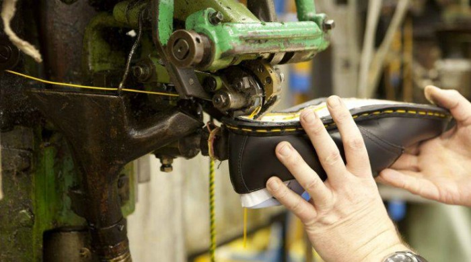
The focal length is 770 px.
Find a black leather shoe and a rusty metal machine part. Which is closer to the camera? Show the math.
Black leather shoe: pixel (286, 127), depth ≈ 91.7 cm
Rusty metal machine part: pixel (188, 48), depth ≈ 81.7 cm
Compare the depths: 81.7 < 91.7
Closer: rusty metal machine part
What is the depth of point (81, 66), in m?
0.954
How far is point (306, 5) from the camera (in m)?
1.027
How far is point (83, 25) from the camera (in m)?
0.957
